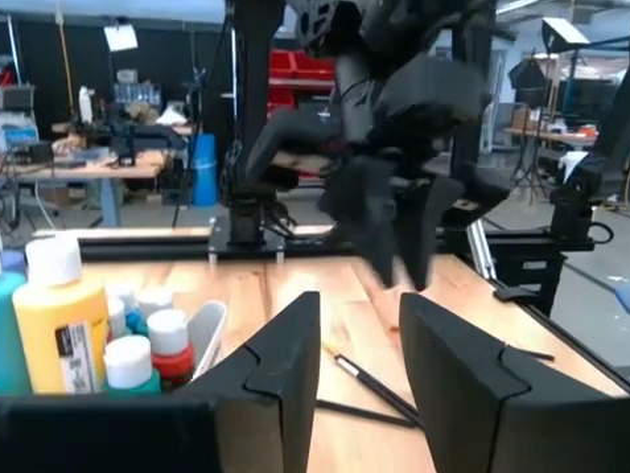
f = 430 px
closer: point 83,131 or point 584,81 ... point 83,131
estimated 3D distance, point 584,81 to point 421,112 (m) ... 5.26
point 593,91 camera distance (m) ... 4.42
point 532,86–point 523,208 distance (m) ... 1.39
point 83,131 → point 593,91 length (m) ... 4.79
